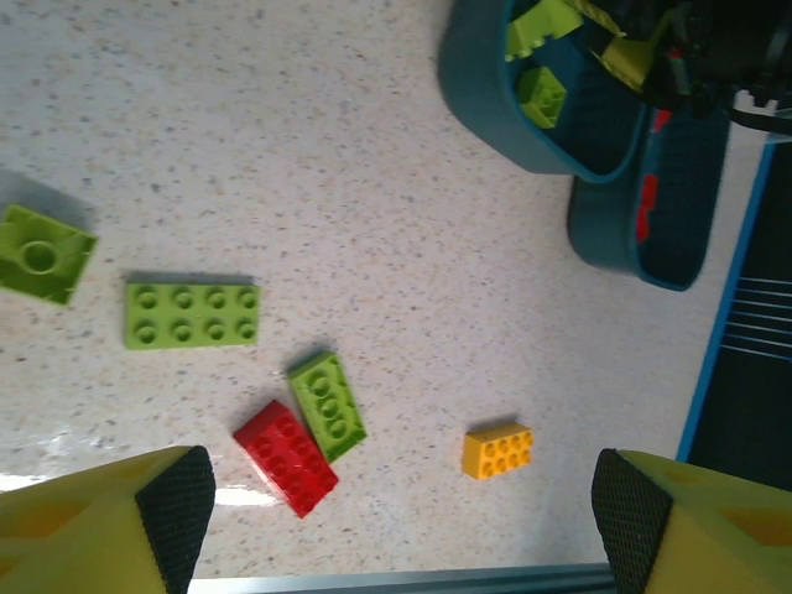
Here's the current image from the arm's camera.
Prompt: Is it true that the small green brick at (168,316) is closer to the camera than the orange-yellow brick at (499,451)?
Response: Yes.

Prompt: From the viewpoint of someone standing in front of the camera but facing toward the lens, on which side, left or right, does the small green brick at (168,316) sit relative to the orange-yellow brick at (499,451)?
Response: Right.

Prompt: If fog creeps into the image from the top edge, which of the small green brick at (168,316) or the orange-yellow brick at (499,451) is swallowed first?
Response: The small green brick.

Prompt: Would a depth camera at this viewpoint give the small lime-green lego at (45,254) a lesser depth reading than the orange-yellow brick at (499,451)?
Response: Yes.

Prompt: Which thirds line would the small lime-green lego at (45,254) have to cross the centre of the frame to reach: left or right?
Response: Right.

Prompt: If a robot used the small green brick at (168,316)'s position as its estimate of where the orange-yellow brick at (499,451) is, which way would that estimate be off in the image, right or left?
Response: Left.

